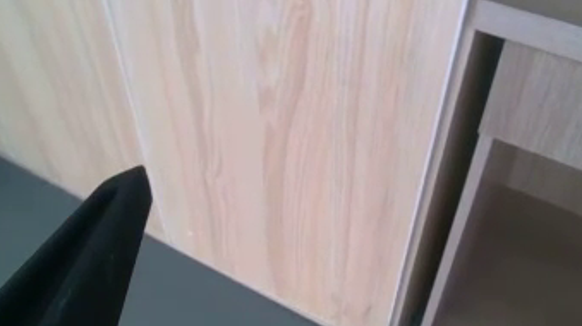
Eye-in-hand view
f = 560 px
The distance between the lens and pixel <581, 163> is 52.0 centimetres.
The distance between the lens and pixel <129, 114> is 83.1 centimetres.
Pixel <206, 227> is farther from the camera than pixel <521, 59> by 42.7 centimetres.
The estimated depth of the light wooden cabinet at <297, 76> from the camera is 62.3 centimetres.
